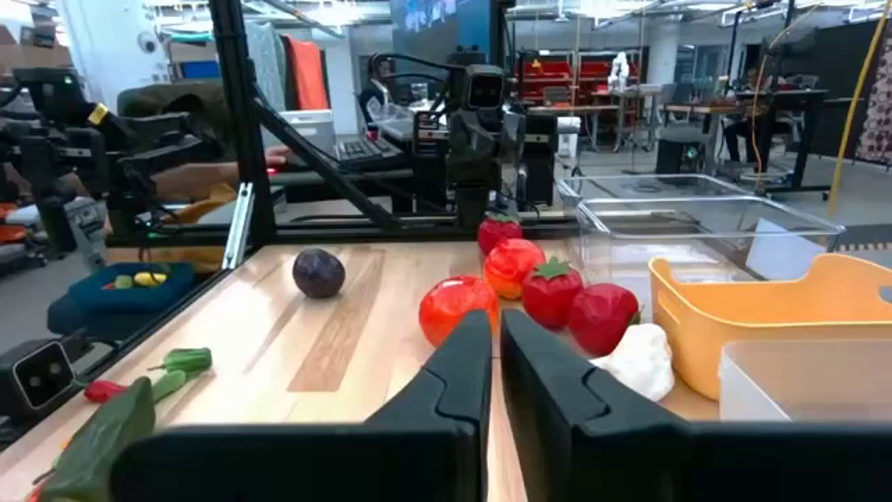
- what's the in-plane offset to the red chili seen at <98, 389> from the tool tip's line
[cm]
= left by 32 / down by 19
- How much further along its pointing direction must the tool tip go to reach the level of the red chili seen at <98, 389>? [cm] Leave out the unit.
= 22
